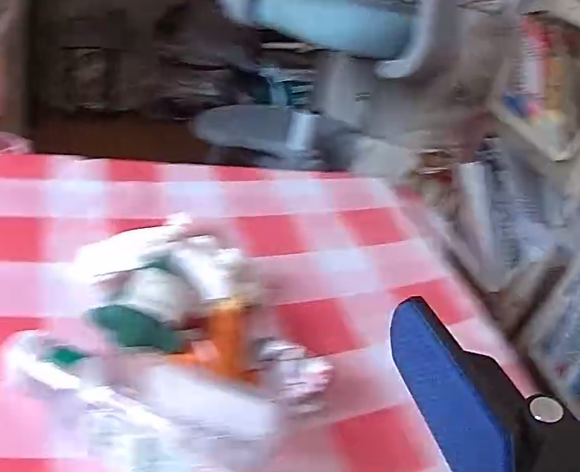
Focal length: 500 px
- camera to point x=401, y=66 distance pls
(Unit: cm)
- Its depth is about 77.1 cm.
- How long would a straight line from point x=401, y=66 to point x=51, y=53 be? (Unit: cm)
- Looks like 99.6 cm.
- Need to know if point x=27, y=392 is further from the camera than point x=457, y=139.
- No.
